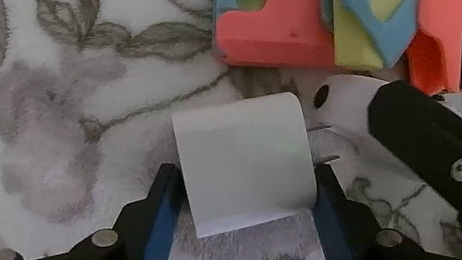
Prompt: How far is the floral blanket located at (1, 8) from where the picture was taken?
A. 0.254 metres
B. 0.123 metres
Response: B

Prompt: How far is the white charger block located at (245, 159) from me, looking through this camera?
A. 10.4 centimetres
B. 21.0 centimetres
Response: A

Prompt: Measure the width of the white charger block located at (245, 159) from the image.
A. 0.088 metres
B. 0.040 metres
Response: B

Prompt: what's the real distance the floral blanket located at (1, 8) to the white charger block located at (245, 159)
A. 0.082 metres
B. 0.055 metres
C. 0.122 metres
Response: C

